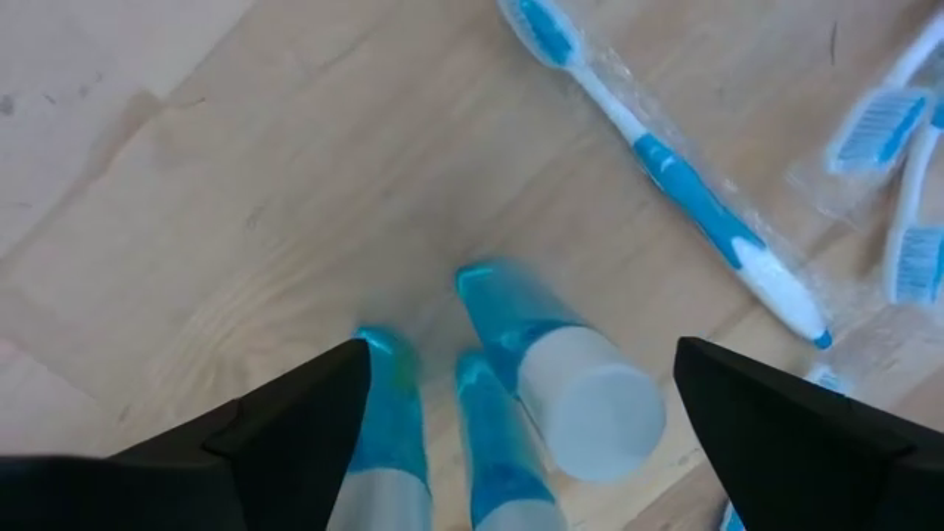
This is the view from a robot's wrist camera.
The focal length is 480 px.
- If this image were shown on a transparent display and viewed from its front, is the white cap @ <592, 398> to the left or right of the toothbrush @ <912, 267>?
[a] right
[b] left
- b
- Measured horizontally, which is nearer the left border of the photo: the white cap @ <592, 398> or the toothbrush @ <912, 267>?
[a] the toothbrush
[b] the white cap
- b
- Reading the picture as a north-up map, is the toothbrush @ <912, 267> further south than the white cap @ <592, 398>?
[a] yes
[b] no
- b
